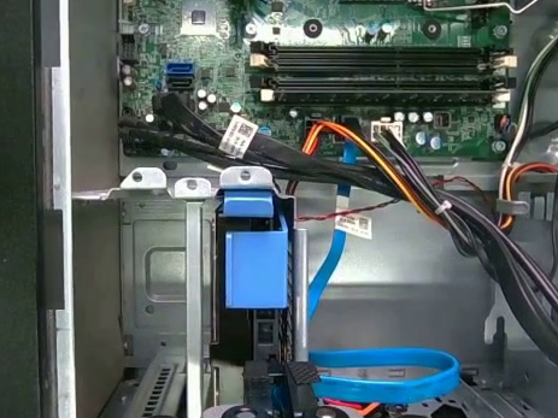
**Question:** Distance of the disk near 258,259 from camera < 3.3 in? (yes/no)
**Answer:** No.

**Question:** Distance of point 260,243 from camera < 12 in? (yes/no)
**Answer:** Yes.

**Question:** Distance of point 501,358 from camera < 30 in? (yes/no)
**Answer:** Yes.

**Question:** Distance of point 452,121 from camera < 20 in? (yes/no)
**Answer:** Yes.

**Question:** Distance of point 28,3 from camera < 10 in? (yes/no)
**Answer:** Yes.

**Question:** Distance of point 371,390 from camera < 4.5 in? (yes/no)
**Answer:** No.

